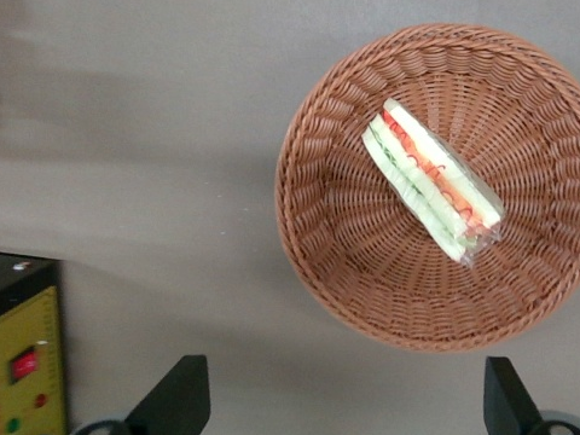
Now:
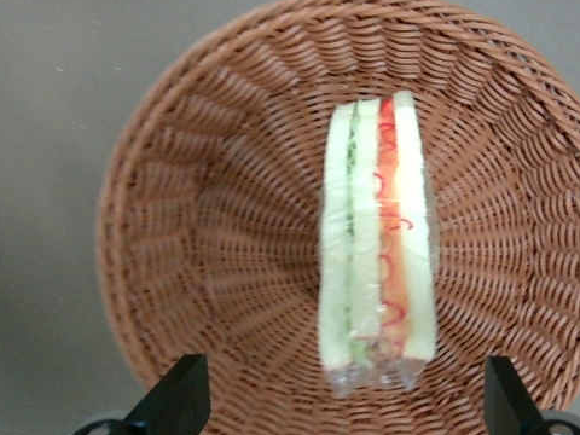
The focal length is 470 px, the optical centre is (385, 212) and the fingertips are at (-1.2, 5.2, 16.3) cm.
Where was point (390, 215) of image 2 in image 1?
[431, 169]
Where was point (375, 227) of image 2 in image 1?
[428, 181]
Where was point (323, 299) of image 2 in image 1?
[430, 232]
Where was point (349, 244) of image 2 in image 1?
[423, 199]
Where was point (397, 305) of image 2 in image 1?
[465, 208]
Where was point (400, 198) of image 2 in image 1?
[429, 158]
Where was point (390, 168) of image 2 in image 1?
[412, 147]
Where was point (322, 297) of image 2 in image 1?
[429, 232]
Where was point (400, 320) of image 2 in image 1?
[472, 214]
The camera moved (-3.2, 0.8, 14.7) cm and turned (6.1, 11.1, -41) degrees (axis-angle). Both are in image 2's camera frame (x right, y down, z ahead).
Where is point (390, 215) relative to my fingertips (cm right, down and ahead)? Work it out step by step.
In image 1: (431, 169)
Lens distortion: small
With the camera's turn undone = (431, 169) rotated by (-6.1, -11.1, 41) degrees = (347, 224)
Shift in x = 347 - 390 = -43 px
Pixels from centre = 347 - 385 = -38 px
Depth = (focal length * move right - pixels from centre * move ahead) / shift = (470 * (-3.2) - (-38) * 14.7) / (-43) = (-1504 - (-558.6)) / (-43) = -945.4 / (-43) = 22.0 cm
Right of the camera = (x - centre x) * depth / focal length = (390 - 385) * 22.0 / 470 = 0.2 cm
Down from the camera = (y - centre y) * depth / focal length = (215 - 212) * 22.0 / 470 = 0.1 cm
Offset = (right, down, depth) - fingertips = (0.2, 0.1, 22.0) - (-1.2, 5.2, 16.3) = (1.4, -5.1, 5.7) cm
If I closed now, would that point be between the fingertips? no
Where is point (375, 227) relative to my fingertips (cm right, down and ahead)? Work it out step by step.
In image 1: (428, 181)
Lens distortion: small
With the camera's turn undone = (428, 181) rotated by (-6.1, -11.1, 41) degrees = (337, 232)
Shift in x = 337 - 375 = -38 px
Pixels from centre = 337 - 385 = -48 px
Depth = (focal length * move right - pixels from centre * move ahead) / shift = (470 * (-3.2) - (-48) * 14.7) / (-38) = (-1504 - (-705.6)) / (-38) = -798.4 / (-38) = 21.0 cm
Right of the camera = (x - centre x) * depth / focal length = (375 - 385) * 21.0 / 470 = -0.4 cm
Down from the camera = (y - centre y) * depth / focal length = (227 - 212) * 21.0 / 470 = 0.7 cm
Offset = (right, down, depth) - fingertips = (-0.4, 0.7, 21.0) - (-1.2, 5.2, 16.3) = (0.8, -4.5, 4.7) cm
If I closed now, would that point be between the fingertips? no
